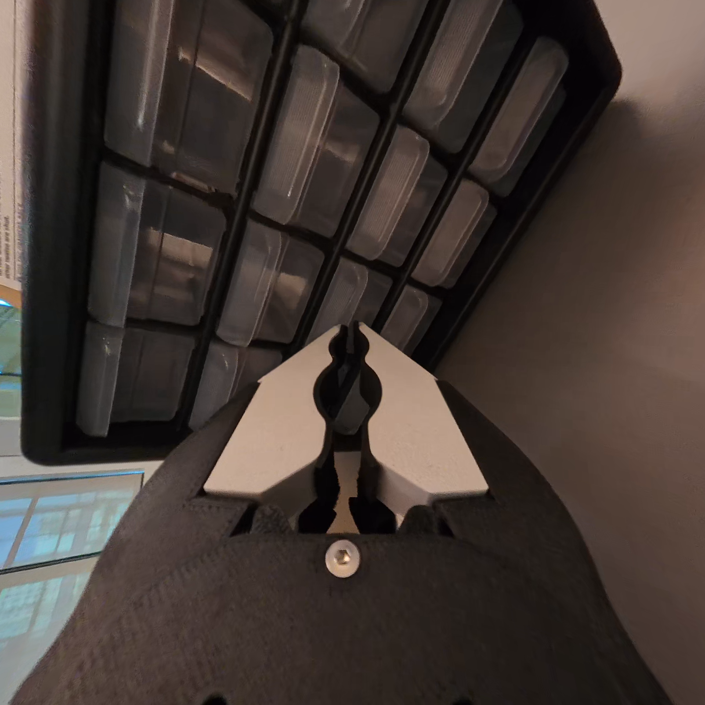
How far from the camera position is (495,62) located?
130 mm

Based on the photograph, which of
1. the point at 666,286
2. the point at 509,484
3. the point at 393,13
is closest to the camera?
the point at 509,484

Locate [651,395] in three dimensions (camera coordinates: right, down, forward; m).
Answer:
(0.128, 0.018, 0.127)

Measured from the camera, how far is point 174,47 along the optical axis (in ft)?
0.287

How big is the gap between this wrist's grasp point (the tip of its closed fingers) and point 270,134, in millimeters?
85

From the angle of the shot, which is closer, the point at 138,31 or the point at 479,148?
the point at 138,31

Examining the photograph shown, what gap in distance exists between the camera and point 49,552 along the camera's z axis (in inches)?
84.76

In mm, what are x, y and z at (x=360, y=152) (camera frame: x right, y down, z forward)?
(4, -86, 128)

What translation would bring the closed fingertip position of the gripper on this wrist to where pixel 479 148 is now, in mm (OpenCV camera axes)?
(63, -86, -7)

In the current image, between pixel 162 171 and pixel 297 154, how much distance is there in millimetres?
47

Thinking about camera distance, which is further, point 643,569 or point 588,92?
point 588,92

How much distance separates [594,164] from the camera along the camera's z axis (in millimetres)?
158

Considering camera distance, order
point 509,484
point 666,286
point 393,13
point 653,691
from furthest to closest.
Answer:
1. point 666,286
2. point 393,13
3. point 509,484
4. point 653,691

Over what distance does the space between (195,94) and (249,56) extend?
2.2 cm

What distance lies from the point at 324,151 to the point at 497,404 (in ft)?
0.531

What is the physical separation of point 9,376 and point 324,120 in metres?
4.773

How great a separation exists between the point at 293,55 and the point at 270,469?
5.21 inches

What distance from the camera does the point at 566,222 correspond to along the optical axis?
16.4 cm

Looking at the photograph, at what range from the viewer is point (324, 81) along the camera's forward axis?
0.331ft

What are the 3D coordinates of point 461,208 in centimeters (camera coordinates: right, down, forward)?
(5.7, -7.7, 15.7)

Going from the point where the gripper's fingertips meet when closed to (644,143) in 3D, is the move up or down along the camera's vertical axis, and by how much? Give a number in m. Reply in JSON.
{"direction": "up", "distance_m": 0.086}

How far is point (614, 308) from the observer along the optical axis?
142 millimetres

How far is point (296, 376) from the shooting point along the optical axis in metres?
0.099

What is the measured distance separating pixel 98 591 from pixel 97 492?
3574 millimetres

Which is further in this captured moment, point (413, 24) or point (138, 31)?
point (413, 24)

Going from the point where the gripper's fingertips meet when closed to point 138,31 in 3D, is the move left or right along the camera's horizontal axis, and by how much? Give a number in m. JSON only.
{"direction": "left", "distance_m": 0.057}

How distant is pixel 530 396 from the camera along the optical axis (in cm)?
16.6
